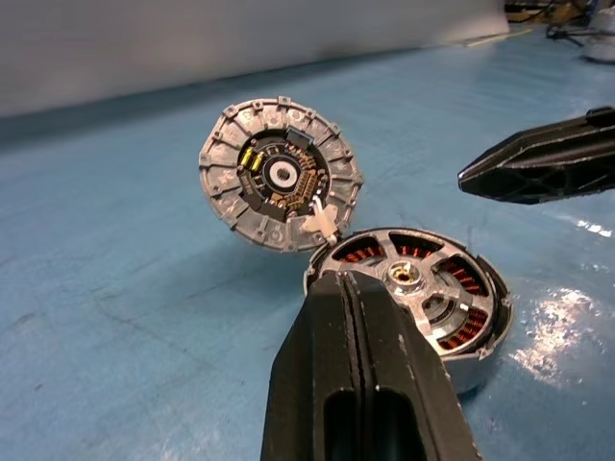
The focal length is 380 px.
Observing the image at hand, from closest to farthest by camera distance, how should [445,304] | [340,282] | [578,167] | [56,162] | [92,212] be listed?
[340,282], [578,167], [445,304], [92,212], [56,162]

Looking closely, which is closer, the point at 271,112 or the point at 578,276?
the point at 271,112

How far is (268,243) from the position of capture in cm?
18.7

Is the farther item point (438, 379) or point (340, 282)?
point (340, 282)

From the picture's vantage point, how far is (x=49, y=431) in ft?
0.48

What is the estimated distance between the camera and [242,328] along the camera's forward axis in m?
0.19

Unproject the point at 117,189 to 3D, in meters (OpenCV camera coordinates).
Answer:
(-0.156, -0.037, 0.305)

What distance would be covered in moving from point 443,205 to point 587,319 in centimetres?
12.0

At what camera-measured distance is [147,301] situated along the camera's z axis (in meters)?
0.21

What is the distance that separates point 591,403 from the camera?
0.16 meters

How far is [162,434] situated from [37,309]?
109 millimetres

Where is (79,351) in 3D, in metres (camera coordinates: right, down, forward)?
(-0.110, 0.056, 0.178)

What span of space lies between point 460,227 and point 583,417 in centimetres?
13.6

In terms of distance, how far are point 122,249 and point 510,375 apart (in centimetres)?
23.5

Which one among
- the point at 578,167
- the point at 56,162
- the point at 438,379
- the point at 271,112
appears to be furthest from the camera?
the point at 56,162

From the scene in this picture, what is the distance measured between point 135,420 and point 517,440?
15.5 centimetres

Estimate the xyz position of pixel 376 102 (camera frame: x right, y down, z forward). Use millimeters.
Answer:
(83, -164, 465)

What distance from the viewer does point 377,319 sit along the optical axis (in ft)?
0.24

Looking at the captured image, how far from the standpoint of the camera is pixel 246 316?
201 mm

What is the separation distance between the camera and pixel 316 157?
0.671ft

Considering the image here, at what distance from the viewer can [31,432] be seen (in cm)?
14.7

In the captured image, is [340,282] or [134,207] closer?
[340,282]

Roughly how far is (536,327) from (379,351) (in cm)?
17.1
